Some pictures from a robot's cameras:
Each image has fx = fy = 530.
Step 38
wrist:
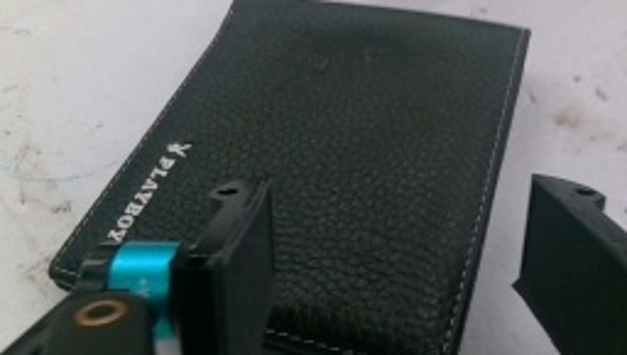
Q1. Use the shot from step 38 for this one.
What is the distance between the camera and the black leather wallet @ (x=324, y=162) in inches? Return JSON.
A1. {"value_in": 5.4}

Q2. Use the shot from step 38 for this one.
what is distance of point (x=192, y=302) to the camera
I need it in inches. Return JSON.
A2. {"value_in": 2.9}

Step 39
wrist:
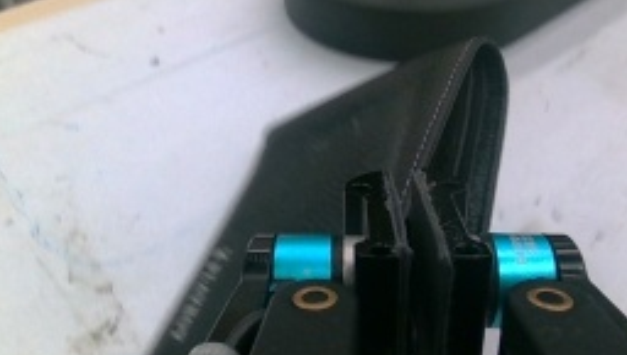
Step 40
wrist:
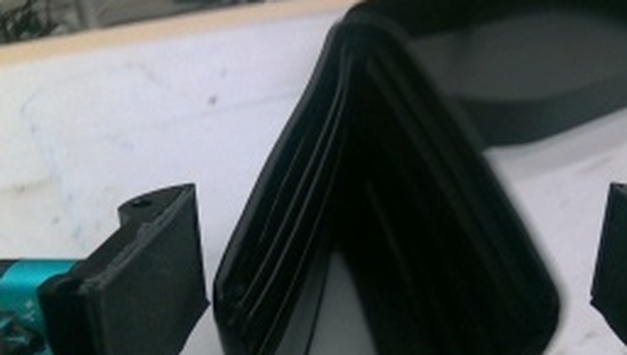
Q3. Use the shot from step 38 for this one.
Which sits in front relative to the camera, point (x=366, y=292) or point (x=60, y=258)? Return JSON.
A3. {"value": "point (x=366, y=292)"}

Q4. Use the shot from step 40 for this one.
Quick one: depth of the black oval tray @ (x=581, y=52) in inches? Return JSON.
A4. {"value_in": 15.3}

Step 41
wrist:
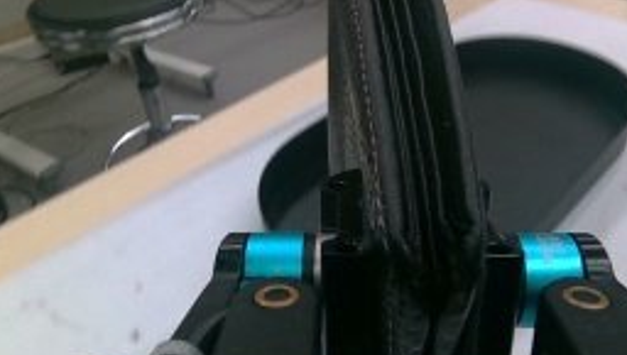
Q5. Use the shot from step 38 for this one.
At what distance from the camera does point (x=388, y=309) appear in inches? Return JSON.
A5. {"value_in": 4.3}

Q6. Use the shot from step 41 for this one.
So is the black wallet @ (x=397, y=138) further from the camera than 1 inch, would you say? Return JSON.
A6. {"value": true}

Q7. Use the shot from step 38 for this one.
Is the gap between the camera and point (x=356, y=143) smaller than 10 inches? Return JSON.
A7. {"value": true}

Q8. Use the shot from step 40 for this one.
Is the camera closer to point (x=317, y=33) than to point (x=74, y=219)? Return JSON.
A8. {"value": false}

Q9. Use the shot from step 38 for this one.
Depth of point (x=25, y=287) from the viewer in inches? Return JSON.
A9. {"value_in": 5.6}

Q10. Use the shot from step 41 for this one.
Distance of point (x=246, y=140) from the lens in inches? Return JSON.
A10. {"value_in": 15.6}

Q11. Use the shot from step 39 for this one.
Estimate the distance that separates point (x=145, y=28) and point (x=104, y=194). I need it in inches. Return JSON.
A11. {"value_in": 5.3}

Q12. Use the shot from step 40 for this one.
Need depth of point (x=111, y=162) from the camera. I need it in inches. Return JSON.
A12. {"value_in": 10.5}

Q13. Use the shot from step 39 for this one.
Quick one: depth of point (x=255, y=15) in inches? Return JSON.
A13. {"value_in": 12.5}

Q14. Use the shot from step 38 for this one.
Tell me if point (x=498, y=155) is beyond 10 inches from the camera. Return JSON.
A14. {"value": false}

